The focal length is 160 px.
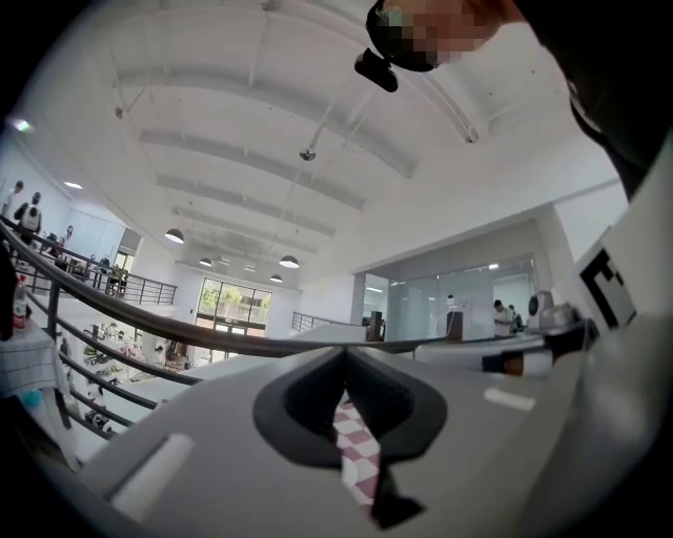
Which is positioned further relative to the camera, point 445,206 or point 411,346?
point 445,206

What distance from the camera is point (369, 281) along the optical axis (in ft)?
14.735

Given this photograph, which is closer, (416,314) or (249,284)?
(416,314)

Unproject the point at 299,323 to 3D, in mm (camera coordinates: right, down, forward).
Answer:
(-1413, 1845, 5196)

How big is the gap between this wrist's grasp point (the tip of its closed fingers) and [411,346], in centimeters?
120.0

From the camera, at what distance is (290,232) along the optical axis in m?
4.662

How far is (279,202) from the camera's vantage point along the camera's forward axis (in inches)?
144.87

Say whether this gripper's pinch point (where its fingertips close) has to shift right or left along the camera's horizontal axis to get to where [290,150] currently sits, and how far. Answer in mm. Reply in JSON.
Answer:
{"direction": "left", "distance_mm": 906}

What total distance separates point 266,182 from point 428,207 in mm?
3256

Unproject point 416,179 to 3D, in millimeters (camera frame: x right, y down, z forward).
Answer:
(1288, -1527, 2325)

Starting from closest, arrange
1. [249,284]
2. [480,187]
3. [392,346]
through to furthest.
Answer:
[392,346], [480,187], [249,284]

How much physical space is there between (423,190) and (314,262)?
14.303 ft

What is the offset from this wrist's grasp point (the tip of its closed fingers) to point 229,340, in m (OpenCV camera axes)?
(-0.435, 0.224, 0.402)

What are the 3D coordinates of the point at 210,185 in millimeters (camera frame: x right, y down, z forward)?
(-3193, -2075, 3009)

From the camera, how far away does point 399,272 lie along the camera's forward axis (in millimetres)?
4275

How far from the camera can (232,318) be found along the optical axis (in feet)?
16.076

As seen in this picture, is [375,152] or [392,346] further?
[375,152]

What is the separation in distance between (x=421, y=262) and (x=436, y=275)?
76.1 cm

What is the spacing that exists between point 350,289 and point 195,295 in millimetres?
5439

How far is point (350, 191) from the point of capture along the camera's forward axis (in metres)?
3.334

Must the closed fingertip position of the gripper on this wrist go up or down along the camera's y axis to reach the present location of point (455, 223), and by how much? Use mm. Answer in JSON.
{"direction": "up", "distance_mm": 615}

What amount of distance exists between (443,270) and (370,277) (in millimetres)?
1959

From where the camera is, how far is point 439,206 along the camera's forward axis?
1.892 metres

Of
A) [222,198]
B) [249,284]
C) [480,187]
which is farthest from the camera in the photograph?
[249,284]

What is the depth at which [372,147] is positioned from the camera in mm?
2077

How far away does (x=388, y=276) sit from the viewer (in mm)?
4535

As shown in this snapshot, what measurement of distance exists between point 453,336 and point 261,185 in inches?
172.73
